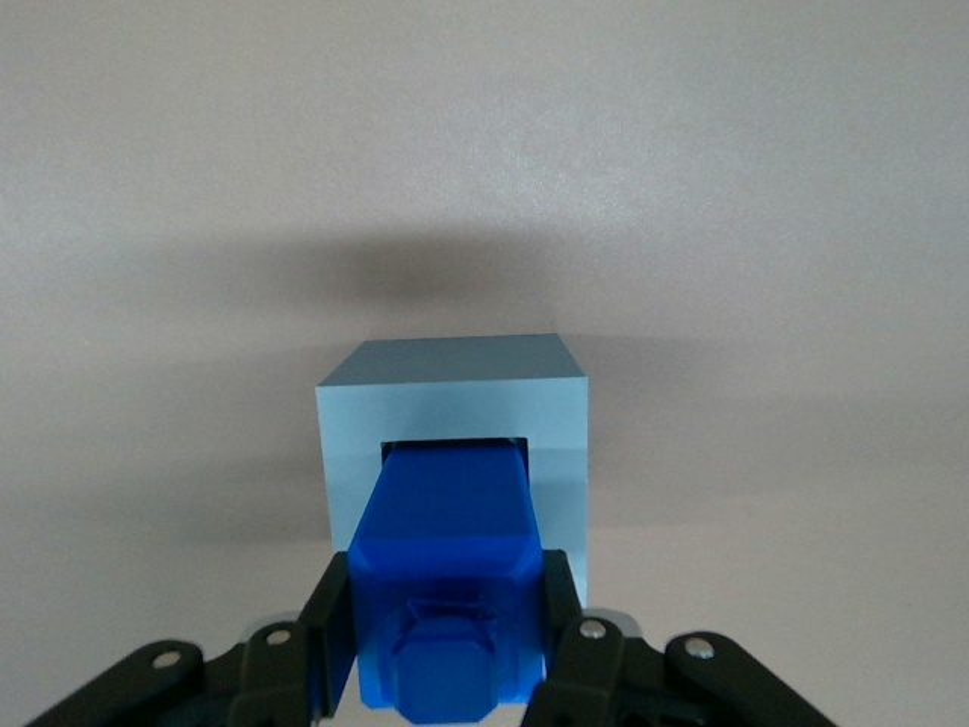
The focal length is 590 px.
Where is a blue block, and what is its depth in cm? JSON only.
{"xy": [448, 583], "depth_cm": 13.3}
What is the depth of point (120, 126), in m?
0.246
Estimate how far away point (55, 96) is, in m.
0.243
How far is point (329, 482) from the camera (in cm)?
20.0
